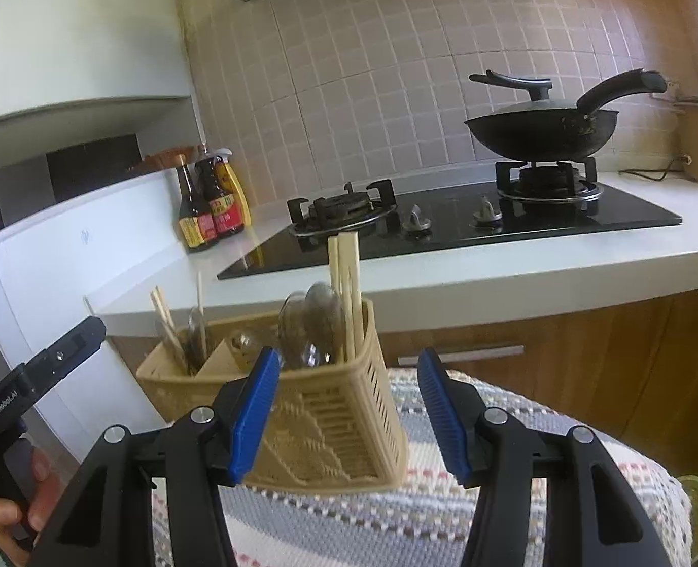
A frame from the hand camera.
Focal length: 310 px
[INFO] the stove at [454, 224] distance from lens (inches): 16.5
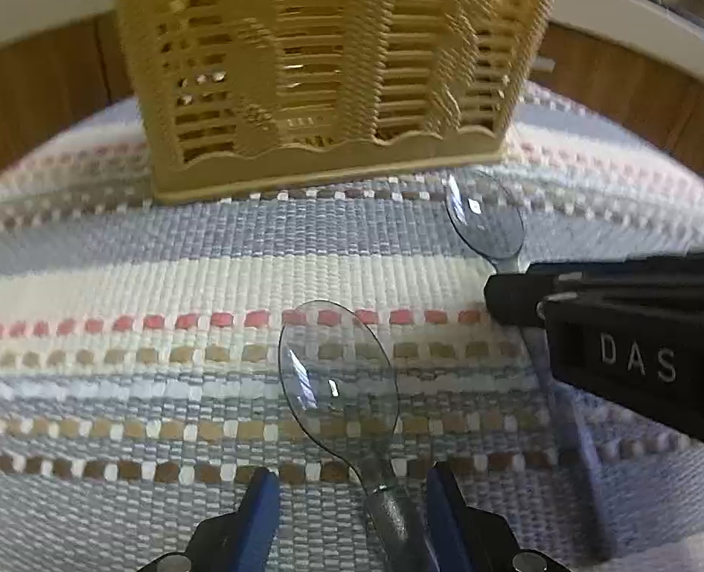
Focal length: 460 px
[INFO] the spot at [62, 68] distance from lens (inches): 10.7
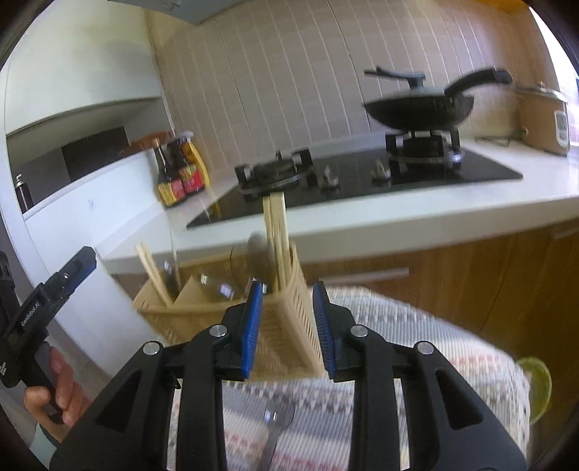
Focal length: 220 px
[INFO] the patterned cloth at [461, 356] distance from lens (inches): 6.4
